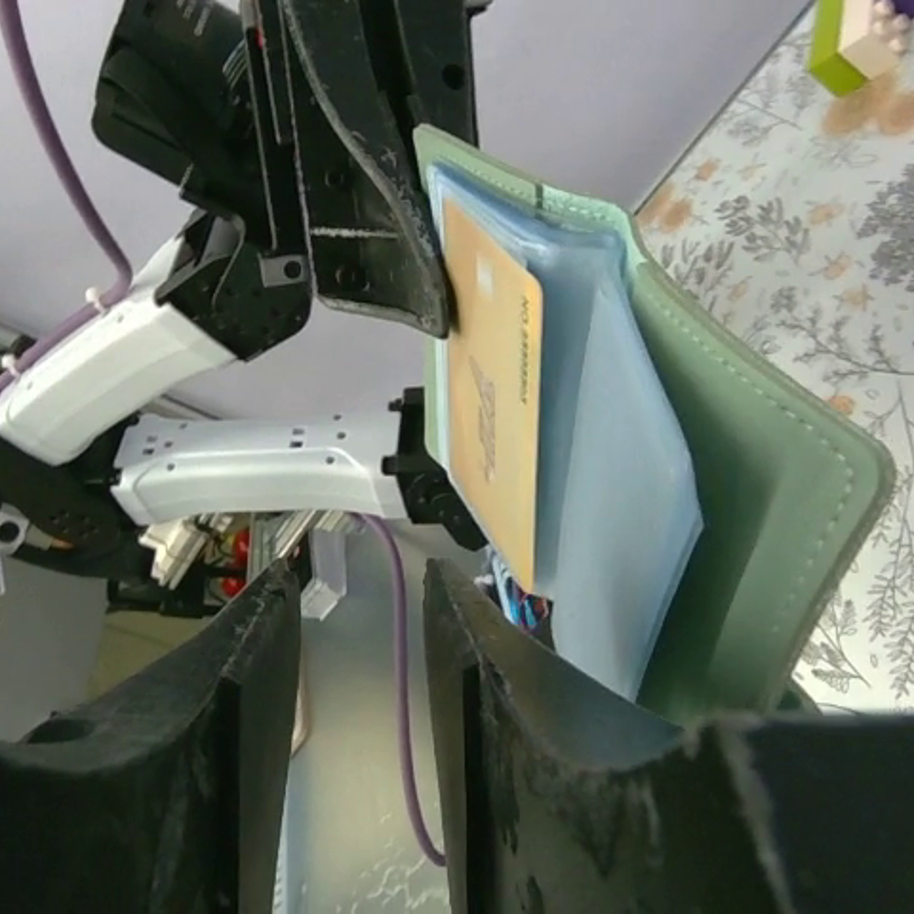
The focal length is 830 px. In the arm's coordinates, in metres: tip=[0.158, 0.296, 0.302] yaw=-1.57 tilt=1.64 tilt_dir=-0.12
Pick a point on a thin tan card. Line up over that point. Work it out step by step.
Thin tan card: pixel (496, 341)
Going straight down, the gripper lands: right of the image
Gap right in the image ~ 0.025 m (measured in the arm's xy plane; from this camera angle, the point appears left of the landing spot)
Gap up in the image ~ 0.056 m
Image right, in the arm's axes = (cos(yaw), sin(yaw)) = (cos(-1.57), sin(-1.57)) = (0.001, -1.000)
Image up, in the arm's axes = (-sin(yaw), cos(yaw)) = (1.000, 0.001)
Move = gap right * image right + gap up * image up = 0.025 * (0.001, -1.000) + 0.056 * (1.000, 0.001) = (0.056, -0.025) m
Target = tip + move = (0.158, 0.296) + (0.056, -0.025) = (0.214, 0.271) m
Distance to move = sqrt(0.056**2 + (-0.025)**2) = 0.061 m
Lined up before moving (within 0.02 m)? 0.061 >= 0.02, so no
